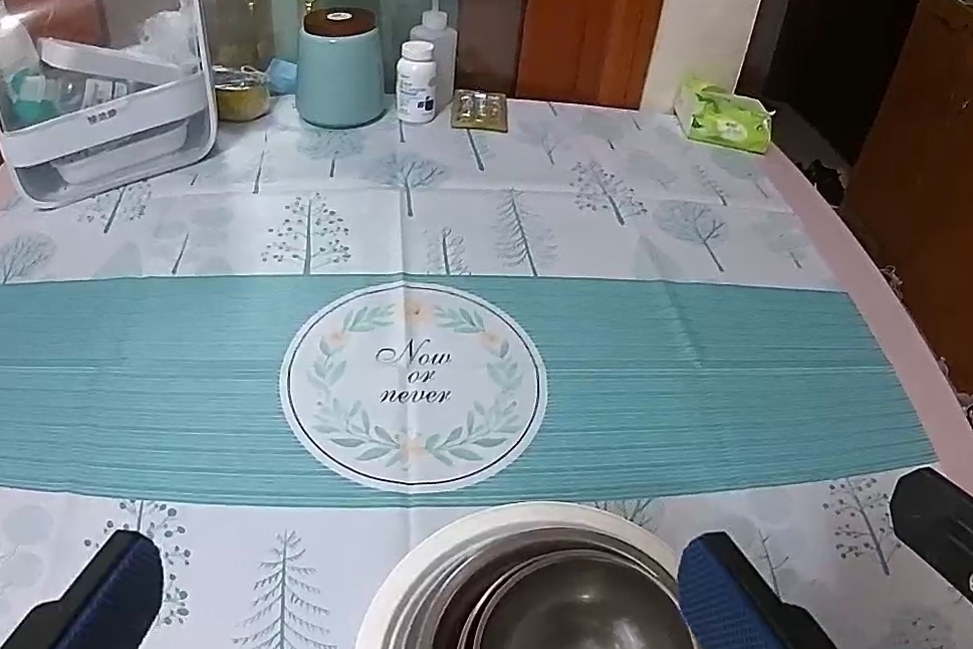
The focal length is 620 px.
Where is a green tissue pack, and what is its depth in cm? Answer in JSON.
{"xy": [724, 115], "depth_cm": 74.6}
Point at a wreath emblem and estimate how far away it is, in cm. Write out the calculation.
Location: (415, 385)
Endpoints: (279, 373), (547, 402)
Size in the image = √((547 - 279)² + (402 - 373)²) = 270 px
Physical size ≈ 20.5 cm
Distance = focal length × physical size / size in the image = 620 × 20.5 / 270 = 47.1 cm
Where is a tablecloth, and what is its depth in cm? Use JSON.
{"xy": [115, 374], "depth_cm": 45.8}
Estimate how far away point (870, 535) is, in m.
0.377
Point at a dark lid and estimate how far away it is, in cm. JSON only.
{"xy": [337, 22], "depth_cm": 64.5}
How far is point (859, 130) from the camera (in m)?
2.226
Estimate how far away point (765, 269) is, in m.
0.583
